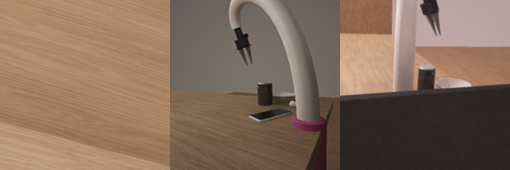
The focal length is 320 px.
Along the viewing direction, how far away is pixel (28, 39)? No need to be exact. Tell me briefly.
Approximately 123 cm.

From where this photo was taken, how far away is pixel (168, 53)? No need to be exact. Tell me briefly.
The camera is 122 cm from pixel (168, 53).

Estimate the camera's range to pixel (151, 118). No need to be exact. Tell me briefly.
Maybe 112 cm.

